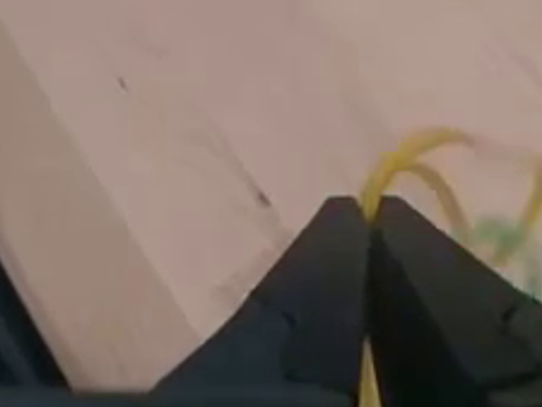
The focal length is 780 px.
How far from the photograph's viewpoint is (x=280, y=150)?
27.1cm

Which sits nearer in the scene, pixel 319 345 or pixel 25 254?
pixel 319 345

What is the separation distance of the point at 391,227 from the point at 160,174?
195 mm

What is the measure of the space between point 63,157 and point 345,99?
10.7 cm

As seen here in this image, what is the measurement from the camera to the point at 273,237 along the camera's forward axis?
26.9 cm

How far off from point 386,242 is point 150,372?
199 mm

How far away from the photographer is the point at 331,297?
0.076 metres

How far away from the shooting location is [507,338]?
0.225 feet

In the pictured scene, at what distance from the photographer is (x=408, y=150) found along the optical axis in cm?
26.1

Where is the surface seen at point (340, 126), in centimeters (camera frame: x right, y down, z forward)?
(2.4, -2.7, 26.7)

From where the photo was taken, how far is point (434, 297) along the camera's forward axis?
0.077 m

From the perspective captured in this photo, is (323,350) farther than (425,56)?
No

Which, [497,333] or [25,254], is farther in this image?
[25,254]

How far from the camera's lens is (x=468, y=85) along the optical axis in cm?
25.8

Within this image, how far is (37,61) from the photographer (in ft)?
0.979

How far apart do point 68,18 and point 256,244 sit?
0.115 meters

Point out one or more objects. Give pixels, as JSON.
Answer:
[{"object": "yellow rubber band", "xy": [446, 167]}, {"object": "green rubber band", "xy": [509, 261]}]

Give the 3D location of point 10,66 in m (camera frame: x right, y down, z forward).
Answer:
(-0.101, -0.054, 0.301)
